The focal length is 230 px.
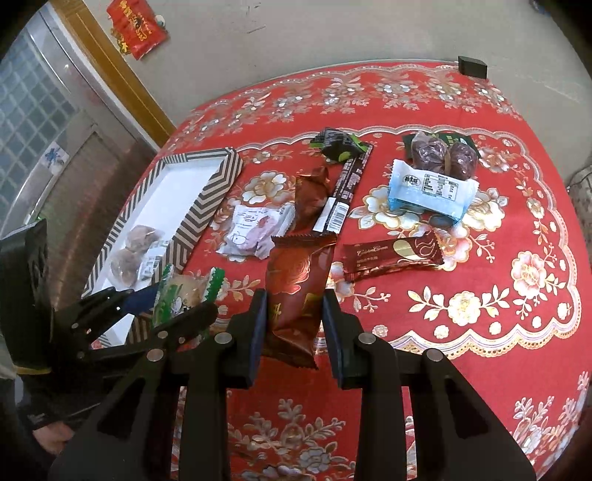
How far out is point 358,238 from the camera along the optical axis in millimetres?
203

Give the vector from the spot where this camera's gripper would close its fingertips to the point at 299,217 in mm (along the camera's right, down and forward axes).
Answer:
(5, -61, 85)

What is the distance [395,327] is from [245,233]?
163mm

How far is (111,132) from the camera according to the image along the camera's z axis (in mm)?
513

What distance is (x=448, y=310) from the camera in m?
0.144

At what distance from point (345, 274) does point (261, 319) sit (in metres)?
0.107

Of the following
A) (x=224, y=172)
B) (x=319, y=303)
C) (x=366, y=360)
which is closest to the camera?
(x=366, y=360)

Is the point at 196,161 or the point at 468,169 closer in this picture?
the point at 468,169

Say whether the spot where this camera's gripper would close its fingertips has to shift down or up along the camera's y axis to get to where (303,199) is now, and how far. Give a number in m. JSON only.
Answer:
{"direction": "up", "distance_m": 0.076}

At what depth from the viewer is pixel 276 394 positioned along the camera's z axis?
159 millimetres

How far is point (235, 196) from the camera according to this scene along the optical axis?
28.9 cm

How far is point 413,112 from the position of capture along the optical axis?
0.261 m

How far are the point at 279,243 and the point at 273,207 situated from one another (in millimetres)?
136

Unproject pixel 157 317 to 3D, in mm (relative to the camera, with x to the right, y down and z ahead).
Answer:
(-110, 60, 154)

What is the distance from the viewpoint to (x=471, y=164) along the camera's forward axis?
0.158 metres

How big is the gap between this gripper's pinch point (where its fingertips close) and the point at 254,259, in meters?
0.112

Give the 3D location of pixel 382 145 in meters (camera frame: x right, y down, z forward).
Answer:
(0.110, -0.120, 0.249)

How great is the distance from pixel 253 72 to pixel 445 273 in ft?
2.148

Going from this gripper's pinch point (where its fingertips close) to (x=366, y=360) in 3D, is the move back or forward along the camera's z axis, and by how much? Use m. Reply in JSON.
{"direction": "back", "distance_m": 0.060}

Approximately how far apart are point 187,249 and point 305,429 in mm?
230

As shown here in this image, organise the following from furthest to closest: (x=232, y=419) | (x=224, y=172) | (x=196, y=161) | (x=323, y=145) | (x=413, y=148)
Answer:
(x=196, y=161)
(x=224, y=172)
(x=323, y=145)
(x=413, y=148)
(x=232, y=419)

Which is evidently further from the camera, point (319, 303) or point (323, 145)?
point (323, 145)

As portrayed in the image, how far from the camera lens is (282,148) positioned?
1.012 feet

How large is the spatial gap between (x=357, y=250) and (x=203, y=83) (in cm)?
69.8

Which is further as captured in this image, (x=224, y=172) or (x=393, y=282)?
(x=224, y=172)

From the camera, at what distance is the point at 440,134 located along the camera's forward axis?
213mm

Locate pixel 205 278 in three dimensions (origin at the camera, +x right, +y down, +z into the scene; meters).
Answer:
(-0.064, 0.026, 0.159)
